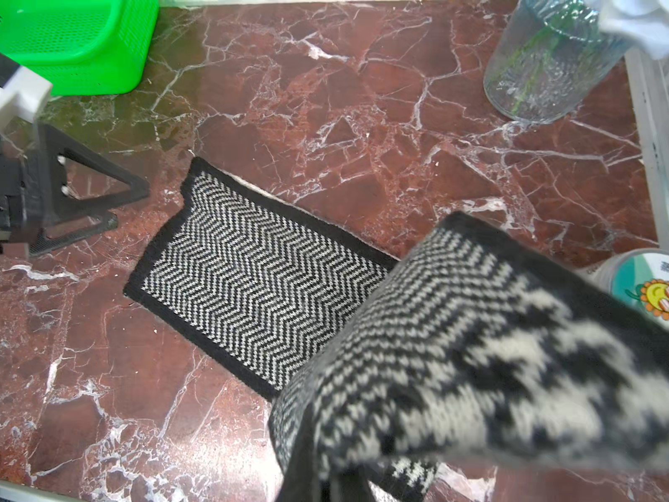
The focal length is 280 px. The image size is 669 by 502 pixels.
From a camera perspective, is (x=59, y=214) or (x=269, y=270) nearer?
(x=59, y=214)

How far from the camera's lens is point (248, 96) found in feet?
1.44

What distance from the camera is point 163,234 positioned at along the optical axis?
0.37 meters

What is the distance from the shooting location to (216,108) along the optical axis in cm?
43.5

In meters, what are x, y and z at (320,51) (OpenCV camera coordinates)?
(-0.023, -0.296, 0.450)

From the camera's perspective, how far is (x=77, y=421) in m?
0.33

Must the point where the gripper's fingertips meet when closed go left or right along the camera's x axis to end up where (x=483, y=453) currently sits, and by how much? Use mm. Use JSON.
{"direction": "right", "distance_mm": 40}

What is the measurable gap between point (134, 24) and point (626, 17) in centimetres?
57.2

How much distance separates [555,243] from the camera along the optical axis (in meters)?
0.35

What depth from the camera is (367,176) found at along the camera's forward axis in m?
0.39

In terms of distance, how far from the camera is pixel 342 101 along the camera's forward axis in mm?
422

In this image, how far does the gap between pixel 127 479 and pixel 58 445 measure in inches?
3.93

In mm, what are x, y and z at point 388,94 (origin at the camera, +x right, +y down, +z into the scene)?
(78, -214, 420)

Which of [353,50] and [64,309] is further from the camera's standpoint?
[353,50]

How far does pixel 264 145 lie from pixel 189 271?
19.7 centimetres

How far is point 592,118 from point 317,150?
36.7 centimetres

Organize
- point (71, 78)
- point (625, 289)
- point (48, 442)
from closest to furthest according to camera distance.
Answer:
point (625, 289) < point (48, 442) < point (71, 78)

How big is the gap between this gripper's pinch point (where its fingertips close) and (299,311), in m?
0.24

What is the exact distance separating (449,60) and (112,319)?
0.58 m

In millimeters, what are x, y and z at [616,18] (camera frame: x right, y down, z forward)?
(144, -111, 151)

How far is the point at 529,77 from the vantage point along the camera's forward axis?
35.5cm

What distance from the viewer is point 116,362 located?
34.1cm

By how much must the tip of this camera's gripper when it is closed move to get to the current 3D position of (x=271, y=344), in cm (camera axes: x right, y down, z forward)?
(-7.0, 5.0, 23.1)

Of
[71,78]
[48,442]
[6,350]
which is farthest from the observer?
[71,78]

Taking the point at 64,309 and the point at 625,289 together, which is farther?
the point at 64,309

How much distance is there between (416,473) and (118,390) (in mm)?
354

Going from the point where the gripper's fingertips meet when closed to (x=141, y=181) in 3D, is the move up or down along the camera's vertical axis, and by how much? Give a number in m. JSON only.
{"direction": "up", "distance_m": 0.109}
